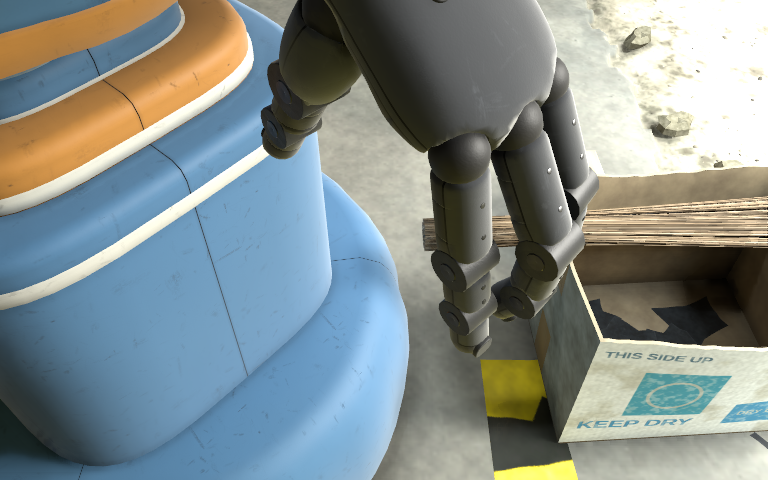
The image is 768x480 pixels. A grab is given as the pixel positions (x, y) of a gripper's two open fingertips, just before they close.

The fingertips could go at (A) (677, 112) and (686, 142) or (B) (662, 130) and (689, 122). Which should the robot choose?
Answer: A

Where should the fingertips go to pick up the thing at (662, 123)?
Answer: [[649, 122], [700, 125]]

